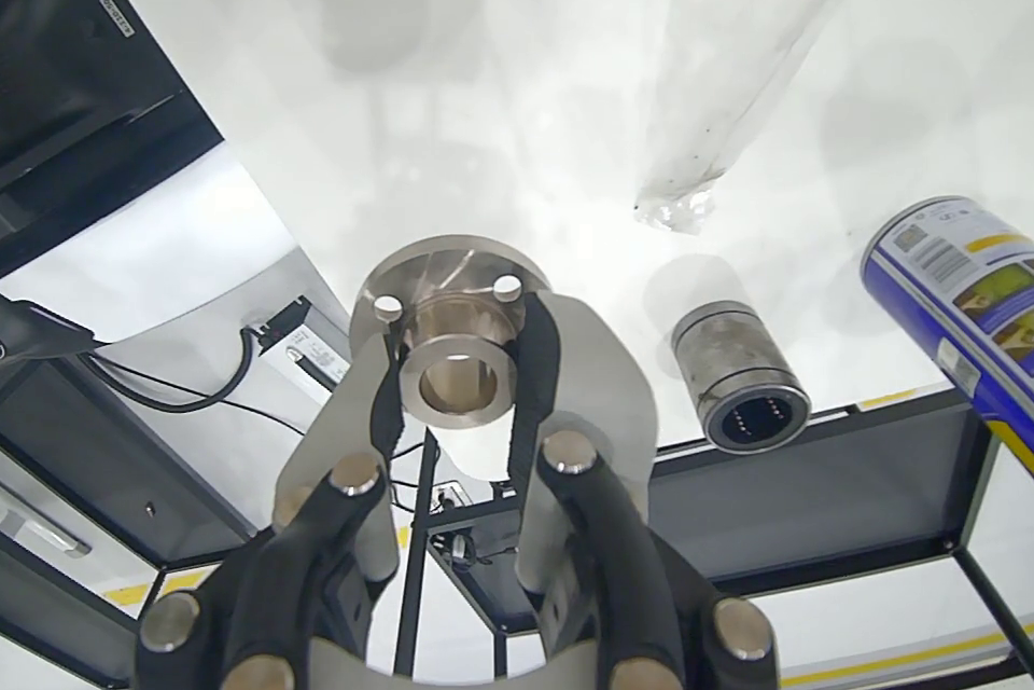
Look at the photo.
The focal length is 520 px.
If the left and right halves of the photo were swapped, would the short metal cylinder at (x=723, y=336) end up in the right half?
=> No.
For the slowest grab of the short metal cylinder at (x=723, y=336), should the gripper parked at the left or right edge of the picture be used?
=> Left.
